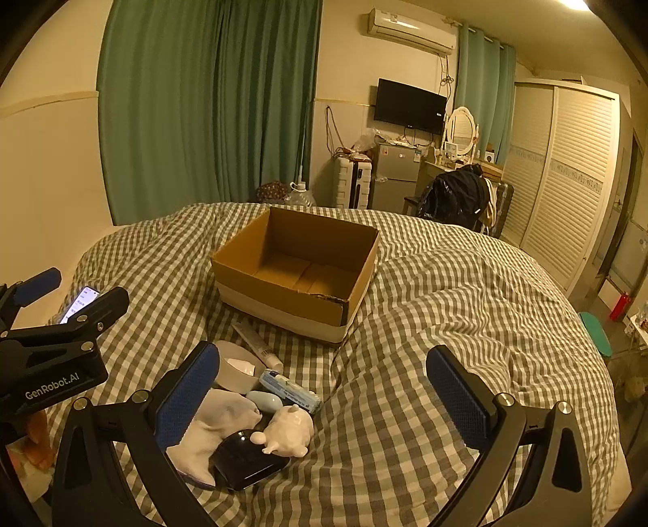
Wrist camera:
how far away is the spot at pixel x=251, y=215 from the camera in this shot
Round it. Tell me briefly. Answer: In this image, the depth of the spot at pixel x=251, y=215 is roughly 62 cm.
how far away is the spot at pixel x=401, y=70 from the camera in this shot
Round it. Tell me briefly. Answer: In this image, the depth of the spot at pixel x=401, y=70 is roughly 172 cm.
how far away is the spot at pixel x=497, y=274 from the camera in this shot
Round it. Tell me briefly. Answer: In this image, the depth of the spot at pixel x=497, y=274 is roughly 45 cm.
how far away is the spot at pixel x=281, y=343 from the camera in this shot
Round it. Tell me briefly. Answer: In this image, the depth of the spot at pixel x=281, y=343 is roughly 36 cm.
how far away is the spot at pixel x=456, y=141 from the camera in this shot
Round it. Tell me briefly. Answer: In this image, the depth of the spot at pixel x=456, y=141 is roughly 207 cm.
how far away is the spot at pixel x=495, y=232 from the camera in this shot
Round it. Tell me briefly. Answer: In this image, the depth of the spot at pixel x=495, y=232 is roughly 231 cm.
